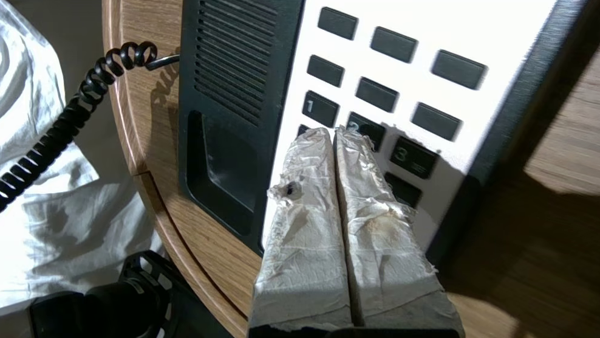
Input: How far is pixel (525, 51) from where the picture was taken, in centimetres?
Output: 9.9 centimetres from the camera.
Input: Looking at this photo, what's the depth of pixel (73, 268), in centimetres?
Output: Maybe 66.0 centimetres.
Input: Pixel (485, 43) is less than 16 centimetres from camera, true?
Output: Yes
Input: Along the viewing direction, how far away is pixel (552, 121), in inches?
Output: 5.2 inches or so.
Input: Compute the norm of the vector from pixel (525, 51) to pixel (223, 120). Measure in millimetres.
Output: It's about 128 millimetres.
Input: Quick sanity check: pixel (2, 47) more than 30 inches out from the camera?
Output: No
